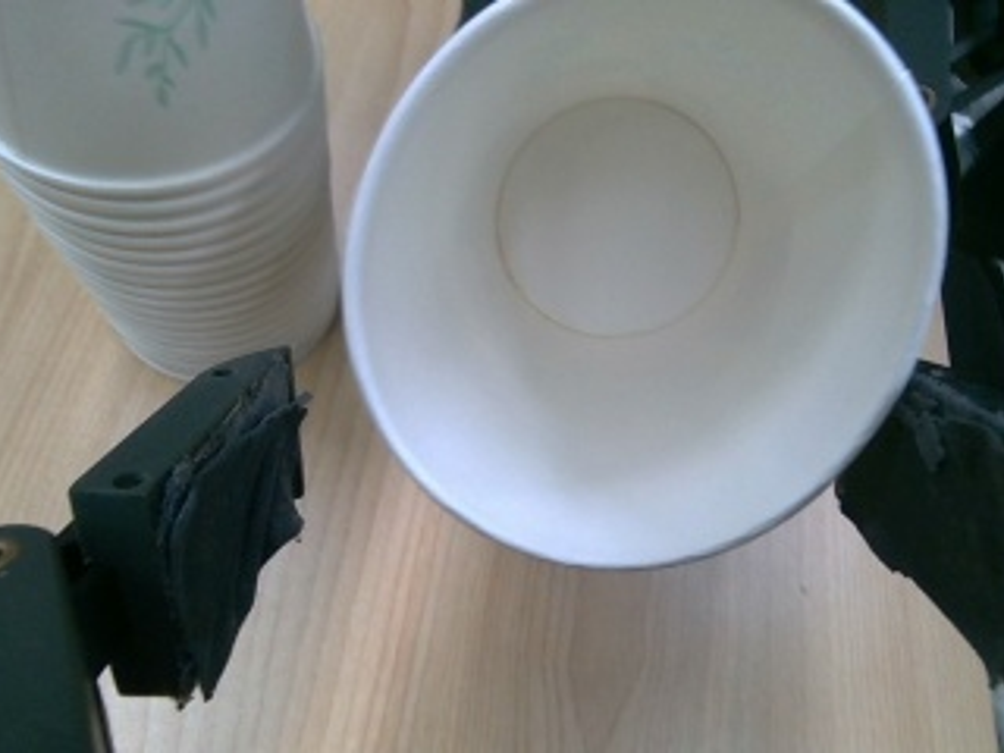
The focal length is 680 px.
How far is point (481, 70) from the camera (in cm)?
8.8
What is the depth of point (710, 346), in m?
0.112
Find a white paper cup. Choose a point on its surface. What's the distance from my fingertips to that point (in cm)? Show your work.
Where the fingertips would meet: at (559, 422), depth ≈ 11.4 cm
White paper cup: at (641, 277), depth ≈ 12.2 cm
Forward = object depth − fingertip depth = 12.2 − 11.4 = 0.8 cm
Right of the fingertips ≈ 1.5 cm
Down from the fingertips ≈ -2.5 cm
Straight-line distance = √(forward² + right² + down²) = √(0.8² + 1.5² + (-2.5)²) = 3.0 cm
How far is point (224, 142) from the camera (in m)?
0.130
